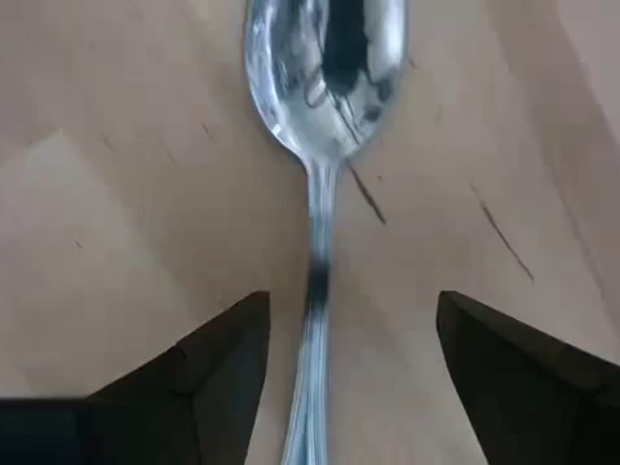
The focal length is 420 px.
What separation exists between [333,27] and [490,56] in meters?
0.04

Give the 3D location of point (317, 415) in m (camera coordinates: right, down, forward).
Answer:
(0.002, 0.050, 0.114)

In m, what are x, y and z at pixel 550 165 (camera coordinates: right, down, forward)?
(0.068, -0.019, 0.116)

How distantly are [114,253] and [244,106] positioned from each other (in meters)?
0.05

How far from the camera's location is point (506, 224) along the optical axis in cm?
11.7

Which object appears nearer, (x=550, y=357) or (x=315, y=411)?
(x=550, y=357)

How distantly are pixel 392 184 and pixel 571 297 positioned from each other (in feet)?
0.22

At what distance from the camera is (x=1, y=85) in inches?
3.75

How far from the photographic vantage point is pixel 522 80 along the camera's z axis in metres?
0.11

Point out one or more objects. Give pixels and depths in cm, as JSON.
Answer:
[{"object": "silver spoon", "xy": [322, 118], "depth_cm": 10.2}]

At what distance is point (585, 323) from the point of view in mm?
123

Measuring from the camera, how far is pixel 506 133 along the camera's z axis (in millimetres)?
114

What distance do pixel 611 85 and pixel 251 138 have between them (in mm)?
103

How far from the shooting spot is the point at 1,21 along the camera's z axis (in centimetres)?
9.4

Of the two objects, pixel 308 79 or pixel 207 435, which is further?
pixel 308 79

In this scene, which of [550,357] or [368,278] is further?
[368,278]

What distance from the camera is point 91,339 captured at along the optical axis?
104mm

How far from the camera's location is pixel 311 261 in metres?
0.11
